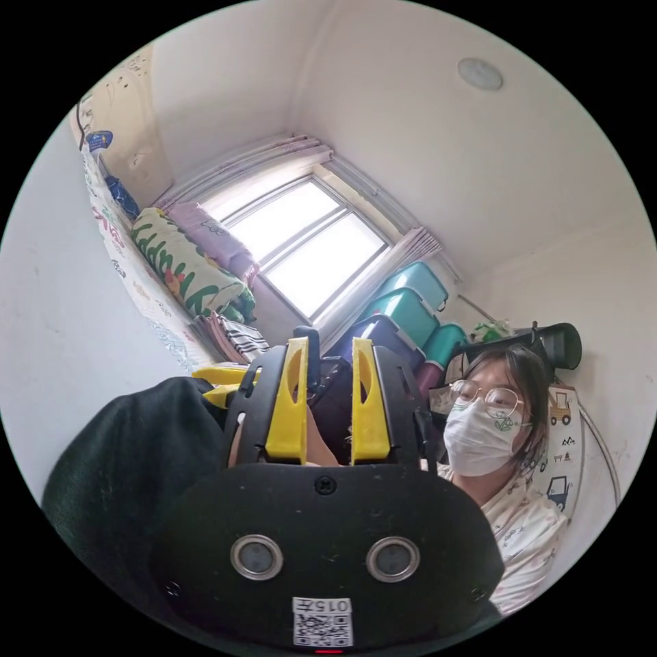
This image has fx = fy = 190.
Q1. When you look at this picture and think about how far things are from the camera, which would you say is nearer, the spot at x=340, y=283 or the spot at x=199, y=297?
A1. The spot at x=199, y=297

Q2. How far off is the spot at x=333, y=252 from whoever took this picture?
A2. 2.31 m

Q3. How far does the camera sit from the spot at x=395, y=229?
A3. 2.28 m

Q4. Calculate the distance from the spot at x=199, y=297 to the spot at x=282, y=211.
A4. 1.74 m

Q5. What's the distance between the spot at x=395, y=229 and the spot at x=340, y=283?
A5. 1.10 m

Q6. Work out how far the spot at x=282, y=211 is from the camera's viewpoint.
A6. 2.13 m

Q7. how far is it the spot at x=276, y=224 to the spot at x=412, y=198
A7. 1.72 m

